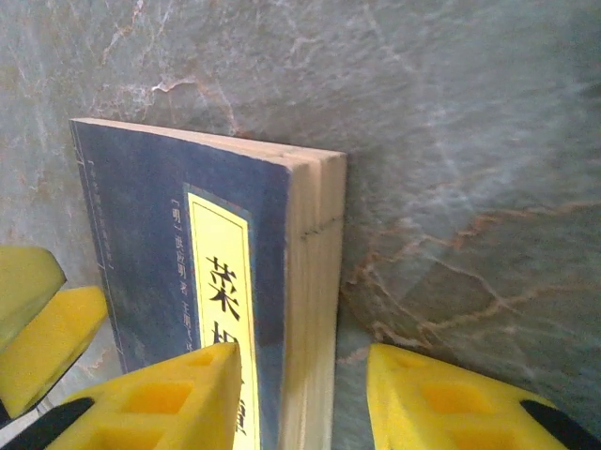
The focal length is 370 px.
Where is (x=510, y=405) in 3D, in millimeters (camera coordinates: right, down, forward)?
(35, 31, 62)

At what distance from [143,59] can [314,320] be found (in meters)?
0.100

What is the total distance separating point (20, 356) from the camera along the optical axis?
0.554 ft

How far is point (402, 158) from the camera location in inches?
2.88

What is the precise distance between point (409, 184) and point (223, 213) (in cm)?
4.4

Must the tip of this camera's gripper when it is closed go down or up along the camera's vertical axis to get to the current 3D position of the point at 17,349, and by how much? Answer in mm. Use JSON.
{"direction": "down", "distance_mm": 24}

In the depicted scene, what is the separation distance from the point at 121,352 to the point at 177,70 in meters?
0.149

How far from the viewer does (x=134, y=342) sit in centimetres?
16.8

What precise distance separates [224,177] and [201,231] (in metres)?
0.021

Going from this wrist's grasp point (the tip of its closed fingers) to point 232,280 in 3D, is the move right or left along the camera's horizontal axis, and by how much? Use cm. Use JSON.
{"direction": "left", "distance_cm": 1.9}

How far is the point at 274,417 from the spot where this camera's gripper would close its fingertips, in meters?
0.017

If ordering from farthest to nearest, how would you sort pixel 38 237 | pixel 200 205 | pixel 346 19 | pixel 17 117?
1. pixel 38 237
2. pixel 17 117
3. pixel 200 205
4. pixel 346 19

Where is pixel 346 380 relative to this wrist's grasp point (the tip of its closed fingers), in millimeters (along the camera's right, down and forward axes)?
(11, 8, 7)

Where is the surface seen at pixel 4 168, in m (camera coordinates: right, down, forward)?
(-0.222, -0.040, 0.269)

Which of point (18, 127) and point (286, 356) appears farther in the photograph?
point (18, 127)

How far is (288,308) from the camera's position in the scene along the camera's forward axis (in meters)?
0.080

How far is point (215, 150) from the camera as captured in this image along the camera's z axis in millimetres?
87

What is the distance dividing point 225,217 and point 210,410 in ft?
0.138

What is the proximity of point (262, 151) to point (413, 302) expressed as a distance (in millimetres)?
48

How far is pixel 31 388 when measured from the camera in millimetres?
167

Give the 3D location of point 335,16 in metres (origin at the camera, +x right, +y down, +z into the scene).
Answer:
(0.006, -0.042, 0.074)

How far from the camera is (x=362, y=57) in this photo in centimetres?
7.3

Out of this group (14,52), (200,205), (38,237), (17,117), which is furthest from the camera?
(38,237)

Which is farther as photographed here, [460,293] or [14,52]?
[14,52]

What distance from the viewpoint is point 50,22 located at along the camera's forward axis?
0.155 metres

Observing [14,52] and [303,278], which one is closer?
[303,278]

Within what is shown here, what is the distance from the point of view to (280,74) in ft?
0.283
